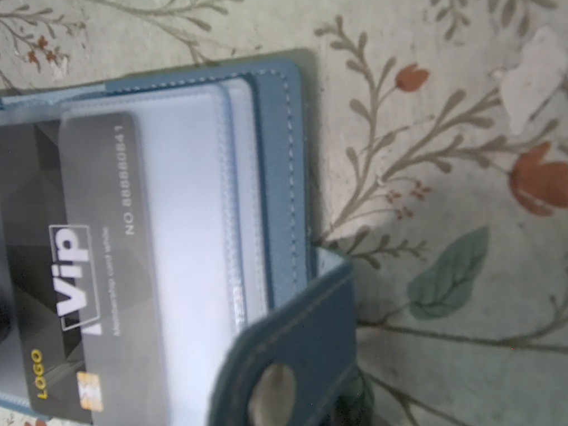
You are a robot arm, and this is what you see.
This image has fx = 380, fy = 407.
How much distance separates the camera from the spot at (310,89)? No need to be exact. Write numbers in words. Eighty-eight millimetres
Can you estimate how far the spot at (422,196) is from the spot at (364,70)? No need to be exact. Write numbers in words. Twenty-nine millimetres
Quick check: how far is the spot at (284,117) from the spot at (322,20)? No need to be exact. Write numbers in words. Twenty-two millimetres
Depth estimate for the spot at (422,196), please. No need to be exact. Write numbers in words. Eighty millimetres
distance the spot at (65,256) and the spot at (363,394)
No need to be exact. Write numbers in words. Ninety-one millimetres
